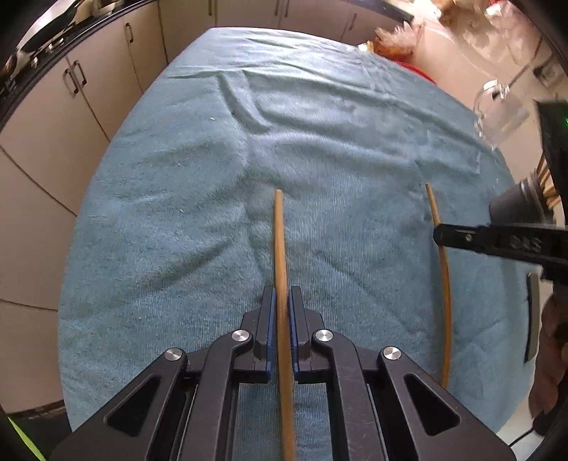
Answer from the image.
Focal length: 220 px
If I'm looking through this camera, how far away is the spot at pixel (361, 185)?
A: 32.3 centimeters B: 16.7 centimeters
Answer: B: 16.7 centimeters
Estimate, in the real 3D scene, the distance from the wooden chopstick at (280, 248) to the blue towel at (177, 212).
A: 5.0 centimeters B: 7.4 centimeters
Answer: B: 7.4 centimeters
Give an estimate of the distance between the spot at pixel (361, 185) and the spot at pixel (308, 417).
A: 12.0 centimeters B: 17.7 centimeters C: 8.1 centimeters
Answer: B: 17.7 centimeters
